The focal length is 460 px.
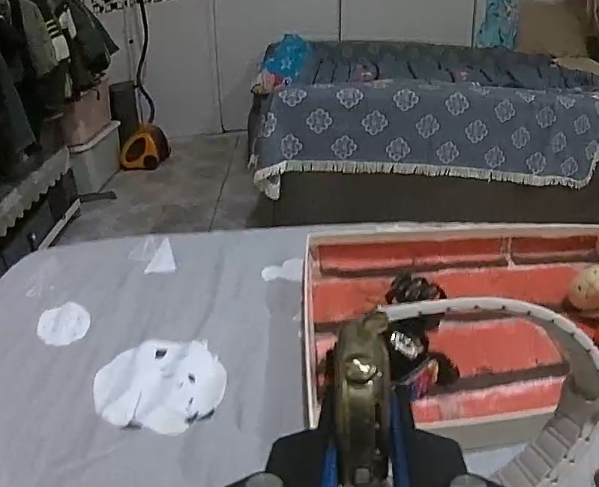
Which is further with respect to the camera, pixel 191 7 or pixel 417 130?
pixel 191 7

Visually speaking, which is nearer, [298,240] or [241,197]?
[298,240]

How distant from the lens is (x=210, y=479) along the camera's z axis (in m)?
0.255

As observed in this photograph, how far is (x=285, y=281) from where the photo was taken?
439 mm

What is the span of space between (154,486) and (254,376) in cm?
11.4

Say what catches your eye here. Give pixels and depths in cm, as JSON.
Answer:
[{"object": "watch", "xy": [363, 386], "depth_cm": 9.6}, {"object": "worktop", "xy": [63, 386], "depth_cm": 32.5}]

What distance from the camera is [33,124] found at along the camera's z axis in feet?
5.820

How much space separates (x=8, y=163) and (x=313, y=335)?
172.8 cm

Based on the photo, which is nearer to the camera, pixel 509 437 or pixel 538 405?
pixel 509 437

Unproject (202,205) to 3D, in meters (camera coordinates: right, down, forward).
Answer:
(-0.516, -0.202, 2.420)

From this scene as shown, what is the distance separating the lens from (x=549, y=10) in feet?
9.621

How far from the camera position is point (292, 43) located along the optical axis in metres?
2.730

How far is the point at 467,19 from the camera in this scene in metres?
3.041

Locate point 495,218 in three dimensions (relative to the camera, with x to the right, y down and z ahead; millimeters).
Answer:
(731, -101, 1619)

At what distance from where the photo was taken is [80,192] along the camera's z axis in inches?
102.06

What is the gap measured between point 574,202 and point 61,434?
1.831 meters

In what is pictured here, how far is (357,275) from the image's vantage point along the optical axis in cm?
43.8

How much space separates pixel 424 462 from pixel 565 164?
5.742 ft
